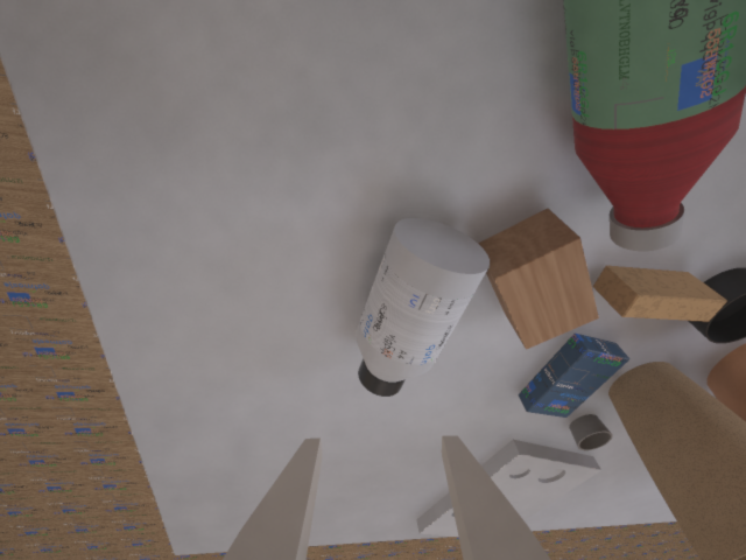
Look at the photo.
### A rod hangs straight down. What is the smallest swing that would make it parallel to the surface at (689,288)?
0 degrees.

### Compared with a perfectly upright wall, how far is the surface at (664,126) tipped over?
65 degrees.

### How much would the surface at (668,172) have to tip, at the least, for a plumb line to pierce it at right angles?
31 degrees.

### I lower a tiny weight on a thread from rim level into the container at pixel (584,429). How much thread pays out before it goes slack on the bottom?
1.6cm.

